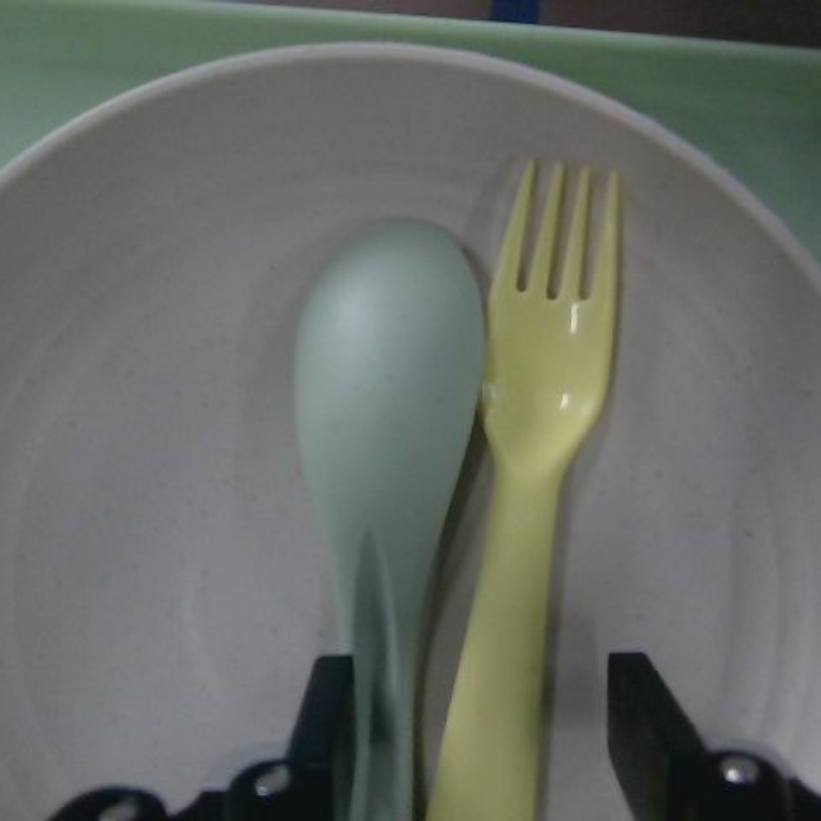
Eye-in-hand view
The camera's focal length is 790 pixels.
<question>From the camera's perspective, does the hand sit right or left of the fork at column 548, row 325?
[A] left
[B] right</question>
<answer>[A]</answer>
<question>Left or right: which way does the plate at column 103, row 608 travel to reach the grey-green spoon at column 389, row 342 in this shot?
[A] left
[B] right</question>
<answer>[B]</answer>
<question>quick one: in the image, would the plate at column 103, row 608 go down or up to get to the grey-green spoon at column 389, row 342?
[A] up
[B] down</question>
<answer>[A]</answer>
